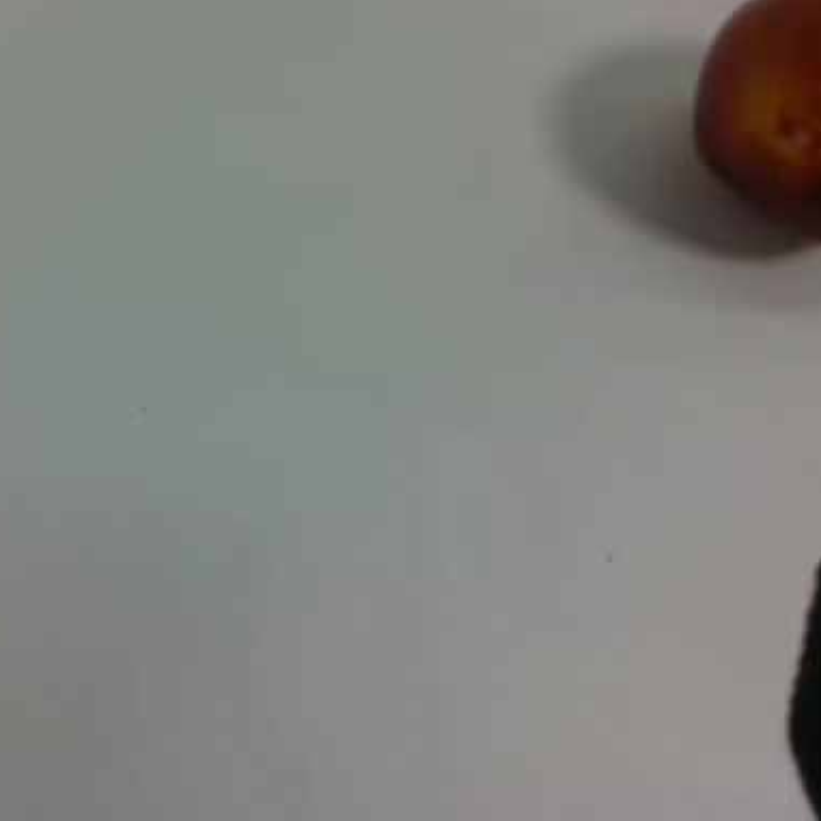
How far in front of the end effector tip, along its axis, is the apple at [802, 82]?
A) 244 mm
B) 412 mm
A
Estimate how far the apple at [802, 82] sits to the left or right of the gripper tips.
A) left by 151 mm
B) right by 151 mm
B
